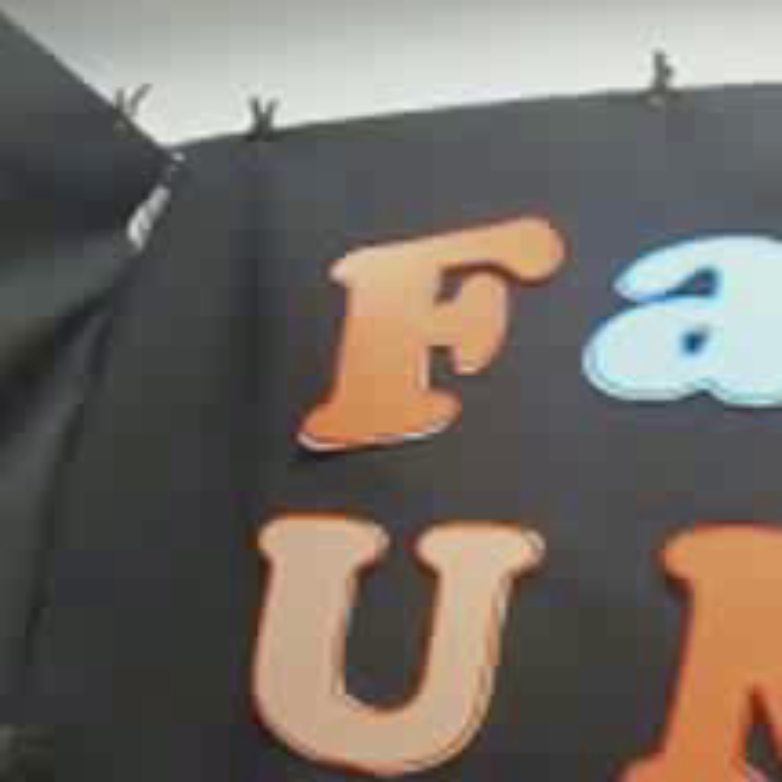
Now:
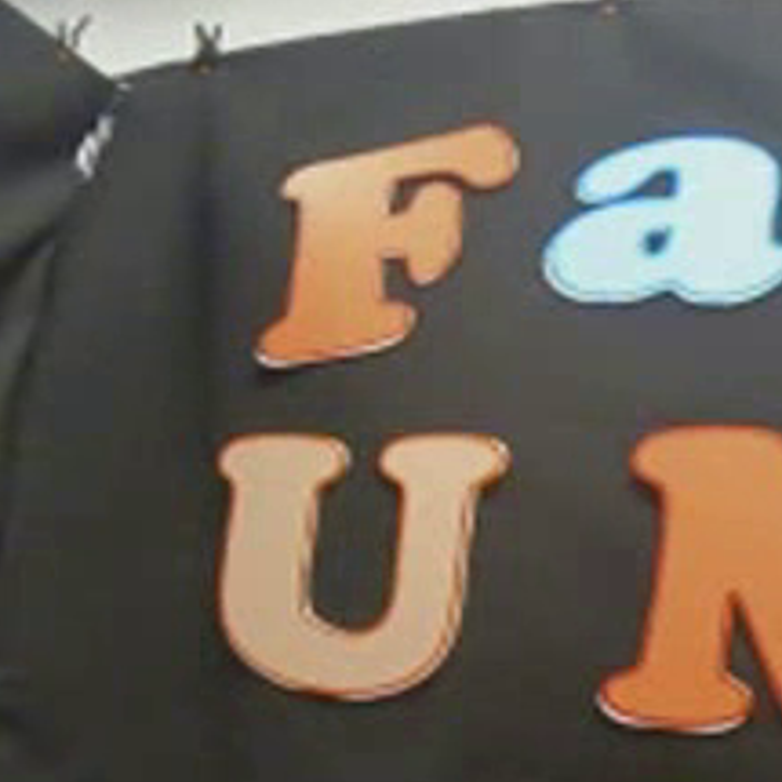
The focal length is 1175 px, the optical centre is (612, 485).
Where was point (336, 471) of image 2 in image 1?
[373, 554]
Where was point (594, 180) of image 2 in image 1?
[637, 276]
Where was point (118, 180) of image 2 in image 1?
[169, 252]
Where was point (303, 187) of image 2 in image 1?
[352, 271]
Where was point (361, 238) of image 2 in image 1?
[408, 325]
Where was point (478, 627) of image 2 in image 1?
[505, 711]
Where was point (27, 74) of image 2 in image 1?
[84, 142]
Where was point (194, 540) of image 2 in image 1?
[231, 614]
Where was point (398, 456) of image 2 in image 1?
[435, 542]
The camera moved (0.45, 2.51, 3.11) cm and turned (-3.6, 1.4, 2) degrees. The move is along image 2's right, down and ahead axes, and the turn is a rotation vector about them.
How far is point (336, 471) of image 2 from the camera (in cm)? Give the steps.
Same point in image 1: (373, 554)
Lens distortion: too large to triangulate
Estimated depth ≈ 97.6 cm
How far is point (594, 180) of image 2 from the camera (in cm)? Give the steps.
Same point in image 1: (637, 276)
Lens distortion: too large to triangulate
Estimated depth ≈ 97.9 cm
